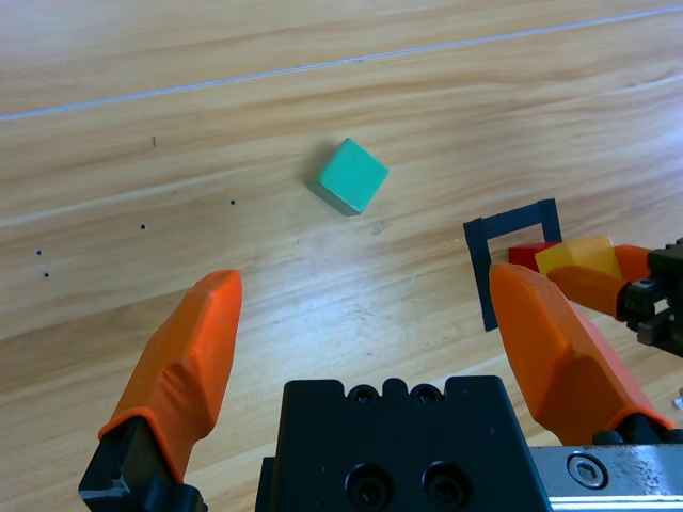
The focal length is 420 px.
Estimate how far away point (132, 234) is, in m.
0.303
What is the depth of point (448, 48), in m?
0.362
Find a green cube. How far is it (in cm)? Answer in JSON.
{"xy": [352, 176], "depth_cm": 30.3}
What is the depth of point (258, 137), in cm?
32.3
